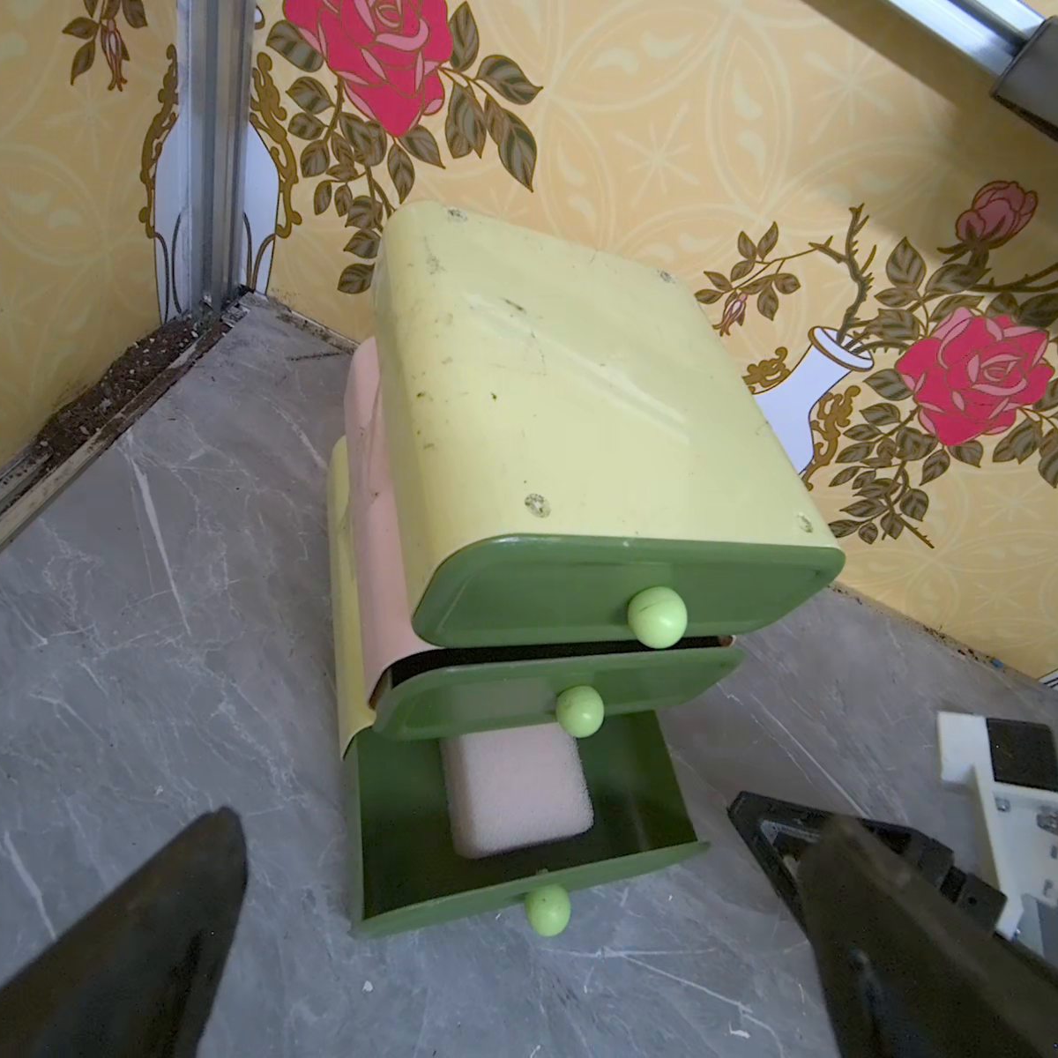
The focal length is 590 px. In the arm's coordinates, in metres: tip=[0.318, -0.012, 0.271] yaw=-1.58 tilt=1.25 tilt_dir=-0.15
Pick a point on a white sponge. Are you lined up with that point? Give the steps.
White sponge: at (518, 795)
Spot straight below the gripper: (293, 1016)
Gap right in the image ≈ 0.084 m
Gap up in the image ≈ 0.083 m
Image right, in the arm's axes = (cos(yaw), sin(yaw)) = (cos(-1.58), sin(-1.58)) = (-0.009, -1.000)
Image up, in the arm's axes = (-sin(yaw), cos(yaw)) = (1.000, -0.009)
Move = gap right * image right + gap up * image up = 0.084 * (-0.009, -1.000) + 0.083 * (1.000, -0.009) = (0.082, -0.085) m
Goal = tip + move = (0.318, -0.012) + (0.082, -0.085) = (0.400, -0.097) m
Length of the move = sqrt(0.082^2 + (-0.085)^2) = 0.118 m
Lined up (within 0.02 m)? 0.118 >= 0.02, so no
